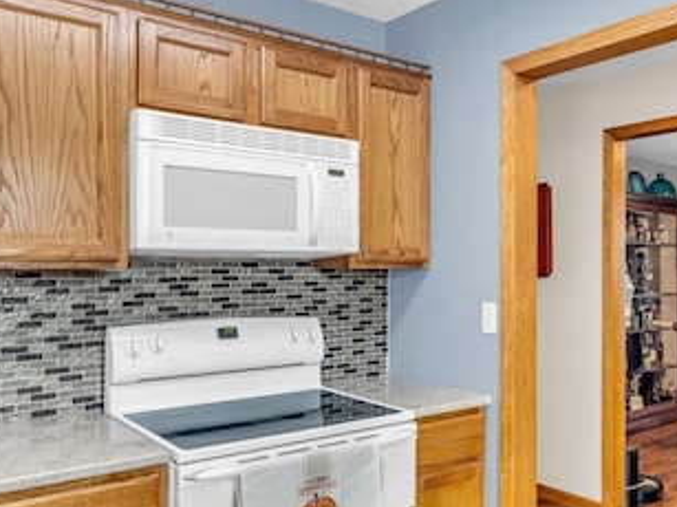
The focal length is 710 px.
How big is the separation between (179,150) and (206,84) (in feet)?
0.87

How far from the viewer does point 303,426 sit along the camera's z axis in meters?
2.17

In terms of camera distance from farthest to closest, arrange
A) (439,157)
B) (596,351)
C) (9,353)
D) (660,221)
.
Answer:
1. (660,221)
2. (596,351)
3. (439,157)
4. (9,353)

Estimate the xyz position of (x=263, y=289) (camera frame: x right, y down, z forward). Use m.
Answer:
(-0.27, 0.14, 2.80)

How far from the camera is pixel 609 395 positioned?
3.75 metres

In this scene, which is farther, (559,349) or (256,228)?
(559,349)

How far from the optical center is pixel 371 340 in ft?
10.0

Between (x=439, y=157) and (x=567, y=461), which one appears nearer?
(x=439, y=157)

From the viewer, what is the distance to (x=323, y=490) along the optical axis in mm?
2070

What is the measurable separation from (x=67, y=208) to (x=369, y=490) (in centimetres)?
120

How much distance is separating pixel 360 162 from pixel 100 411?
3.99ft

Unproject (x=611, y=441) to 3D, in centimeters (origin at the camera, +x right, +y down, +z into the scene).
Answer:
(152, 105, 371)

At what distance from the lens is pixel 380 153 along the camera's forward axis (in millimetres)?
2701

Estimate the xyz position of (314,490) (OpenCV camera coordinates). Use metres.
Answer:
(-0.06, 0.68, 2.05)

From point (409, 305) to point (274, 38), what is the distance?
116 cm

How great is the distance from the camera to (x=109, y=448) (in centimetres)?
199

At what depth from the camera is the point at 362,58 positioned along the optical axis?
2745 millimetres

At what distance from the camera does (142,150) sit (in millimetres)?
2223

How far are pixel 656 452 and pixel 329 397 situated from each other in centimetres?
336

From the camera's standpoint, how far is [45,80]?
85.3 inches

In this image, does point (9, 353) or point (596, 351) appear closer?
point (9, 353)

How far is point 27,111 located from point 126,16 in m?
0.41

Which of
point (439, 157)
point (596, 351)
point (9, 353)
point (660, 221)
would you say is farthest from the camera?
point (660, 221)
